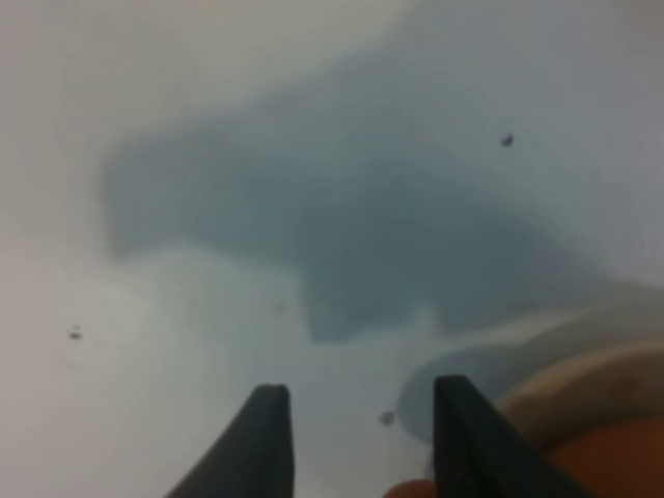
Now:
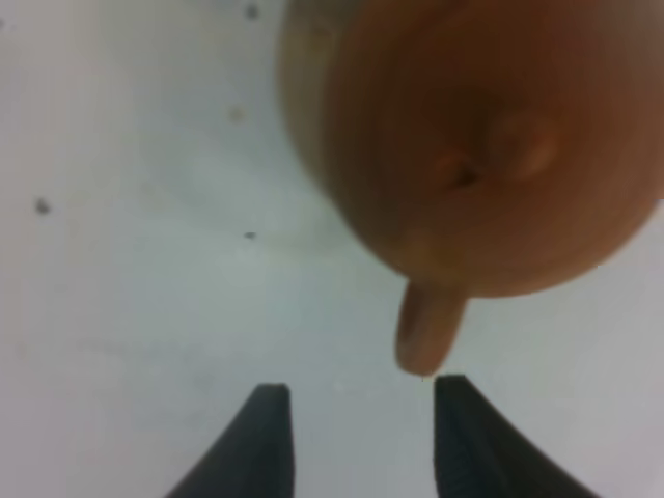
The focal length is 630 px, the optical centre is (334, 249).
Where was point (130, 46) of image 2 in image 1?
[199, 382]
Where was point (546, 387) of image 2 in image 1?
out of view
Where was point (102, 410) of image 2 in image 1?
out of view
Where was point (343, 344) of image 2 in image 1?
out of view
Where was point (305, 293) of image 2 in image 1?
out of view
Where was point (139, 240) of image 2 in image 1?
out of view
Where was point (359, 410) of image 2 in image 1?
out of view
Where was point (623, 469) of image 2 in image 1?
out of view
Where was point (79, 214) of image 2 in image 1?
out of view
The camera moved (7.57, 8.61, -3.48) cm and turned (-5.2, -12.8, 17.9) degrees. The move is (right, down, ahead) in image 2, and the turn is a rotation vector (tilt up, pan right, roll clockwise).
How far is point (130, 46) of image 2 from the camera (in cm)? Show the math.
Same point in image 1: (199, 382)
Lens distortion: small
With the camera's turn undone = (199, 382) rotated by (5.2, 12.8, -17.9) degrees = (378, 335)
Disparity in y = 335 − 46 = 289 px
Pixels from centre = 335 − 249 = 86 px
Depth = (focal length × move down − pixels from centre × move ahead) ÷ disparity = (630 × 8.61 − 86 × (-3.48)) ÷ 289 = (5424.3 − (-299.28)) ÷ 289 = 5723.58 ÷ 289 = 19.8 cm
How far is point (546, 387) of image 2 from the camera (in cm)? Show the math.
Same point in image 1: out of view, so can't triangulate
Estimated depth ≈ 23.9 cm
